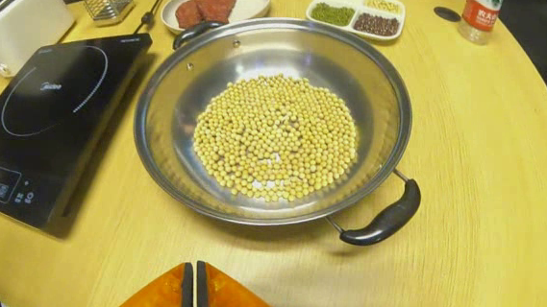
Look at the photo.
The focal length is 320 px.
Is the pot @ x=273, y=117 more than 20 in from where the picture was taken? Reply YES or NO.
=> NO
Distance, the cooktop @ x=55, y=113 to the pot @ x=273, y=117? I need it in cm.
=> 28.4 cm
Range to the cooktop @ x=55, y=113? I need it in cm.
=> 32.5 cm
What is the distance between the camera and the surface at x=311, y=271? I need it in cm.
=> 26.7 cm
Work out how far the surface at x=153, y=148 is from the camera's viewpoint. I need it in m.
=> 0.274 m
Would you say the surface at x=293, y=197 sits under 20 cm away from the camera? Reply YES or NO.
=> NO
